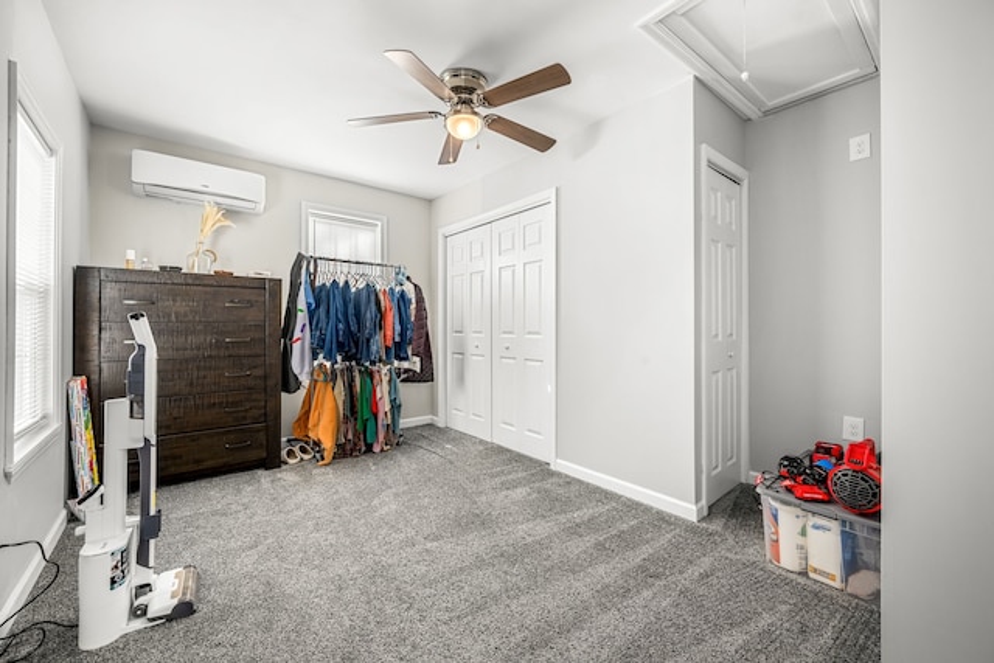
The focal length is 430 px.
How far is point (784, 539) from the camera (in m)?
1.943
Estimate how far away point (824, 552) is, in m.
1.839
